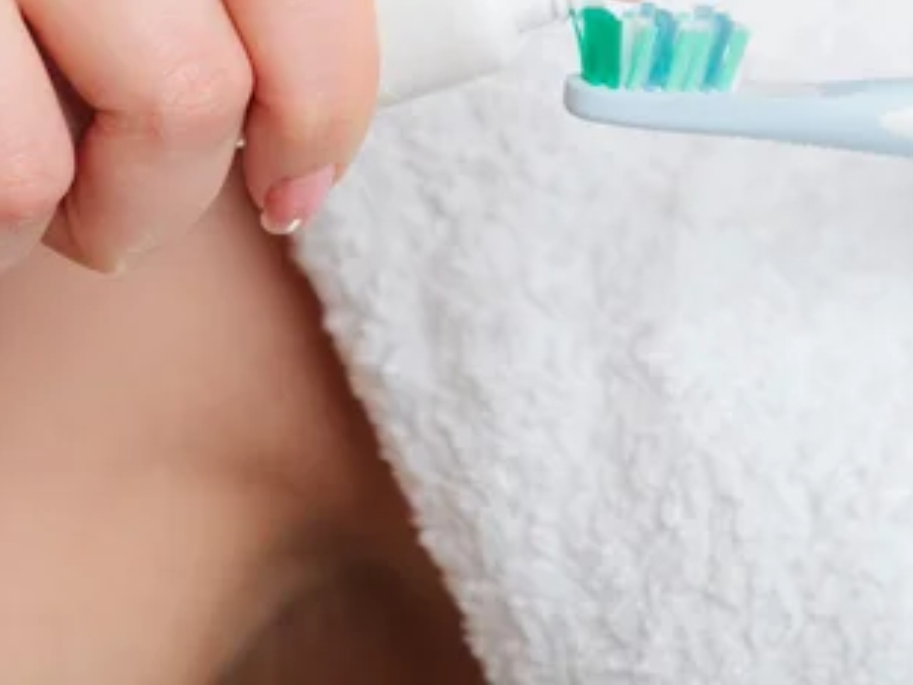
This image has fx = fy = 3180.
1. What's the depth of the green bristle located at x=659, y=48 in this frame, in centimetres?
43.2cm
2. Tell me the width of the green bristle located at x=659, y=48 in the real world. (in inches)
0.4in
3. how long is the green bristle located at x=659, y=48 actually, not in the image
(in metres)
0.023m
